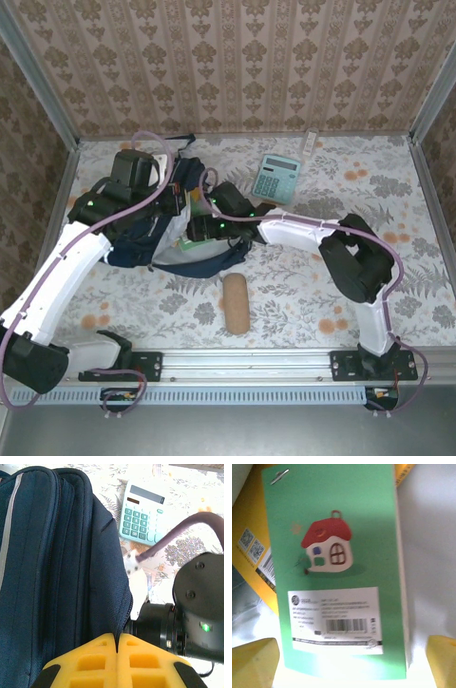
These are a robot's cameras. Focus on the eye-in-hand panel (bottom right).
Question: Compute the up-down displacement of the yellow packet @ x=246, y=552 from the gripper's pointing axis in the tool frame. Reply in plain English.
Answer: Around 2 cm up, I think.

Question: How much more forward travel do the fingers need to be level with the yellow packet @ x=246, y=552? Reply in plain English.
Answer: 9 cm ahead.

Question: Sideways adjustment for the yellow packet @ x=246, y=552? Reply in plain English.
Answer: Roughly 9 cm to the left for the yellow packet @ x=246, y=552.

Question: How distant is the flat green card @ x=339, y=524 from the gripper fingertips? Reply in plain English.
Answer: Close to 7 cm.

